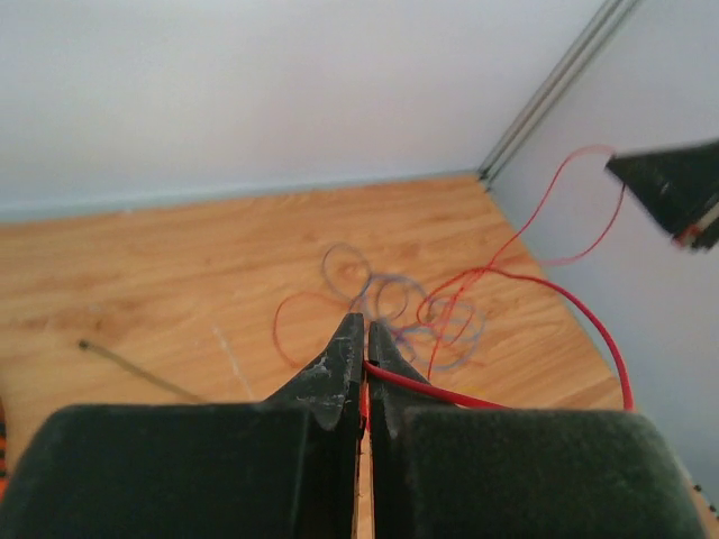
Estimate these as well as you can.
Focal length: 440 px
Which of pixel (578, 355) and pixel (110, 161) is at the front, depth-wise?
pixel (110, 161)
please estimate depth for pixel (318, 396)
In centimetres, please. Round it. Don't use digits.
eight centimetres
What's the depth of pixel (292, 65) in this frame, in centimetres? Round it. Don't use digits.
fifty-two centimetres
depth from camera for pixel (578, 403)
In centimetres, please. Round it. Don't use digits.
sixty-five centimetres
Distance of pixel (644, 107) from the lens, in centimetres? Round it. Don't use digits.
sixty-seven centimetres
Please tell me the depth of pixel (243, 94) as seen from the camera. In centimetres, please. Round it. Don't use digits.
fifty-two centimetres
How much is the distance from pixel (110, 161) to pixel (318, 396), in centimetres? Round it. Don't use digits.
fifty-five centimetres
